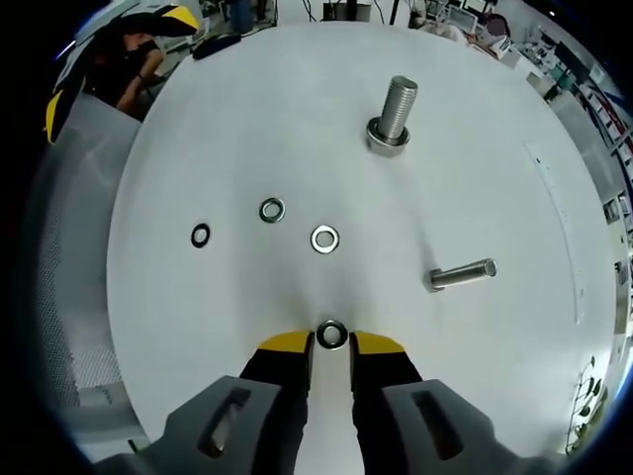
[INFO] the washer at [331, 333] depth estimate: 0.120 meters
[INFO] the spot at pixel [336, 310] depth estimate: 0.125 meters
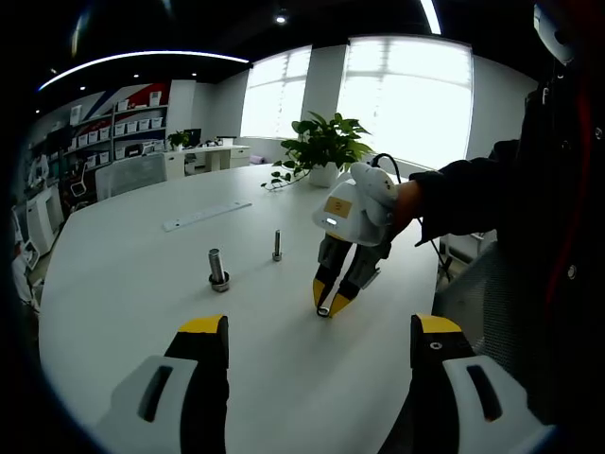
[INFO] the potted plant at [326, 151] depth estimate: 0.801 meters
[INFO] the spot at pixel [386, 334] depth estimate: 0.244 meters
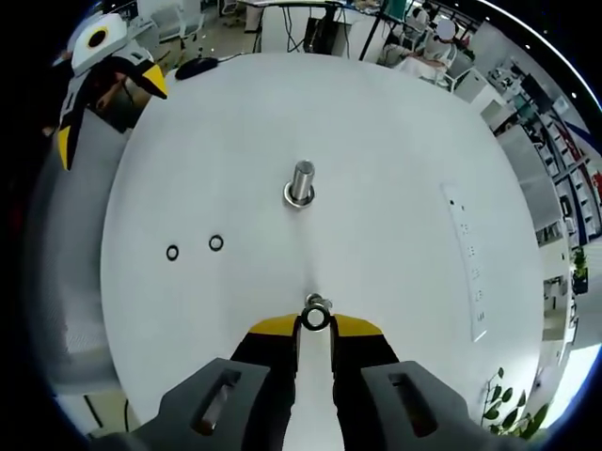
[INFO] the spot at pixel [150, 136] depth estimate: 0.237 meters
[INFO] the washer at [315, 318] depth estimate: 0.126 meters
